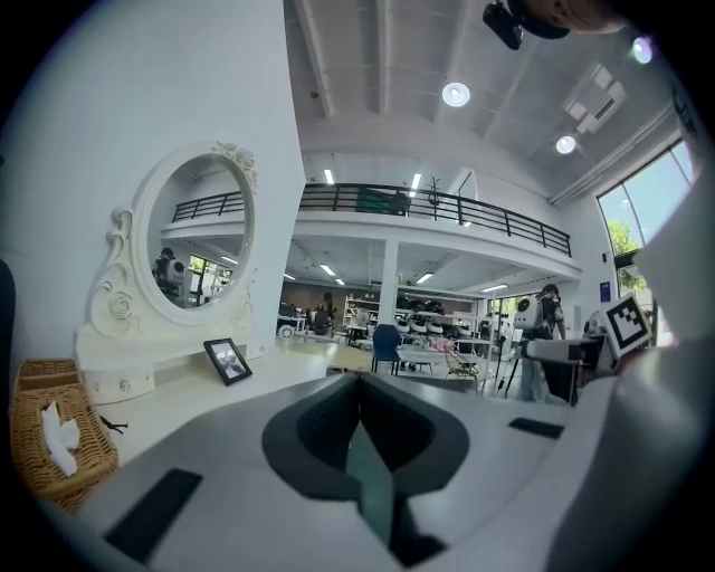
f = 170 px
The depth of the surface at column 248, row 305 is 2.5 ft.
Between the surface at column 416, row 318 and the surface at column 289, row 160, the one lying at greater depth is the surface at column 416, row 318.
The range from the camera to the surface at column 465, row 253 is 9.9 ft.
The surface at column 423, row 158 has a depth from the camera of 11.3 ft.
The distance separating the surface at column 285, row 374 and the surface at column 289, row 160 is roughly 4.1 ft.
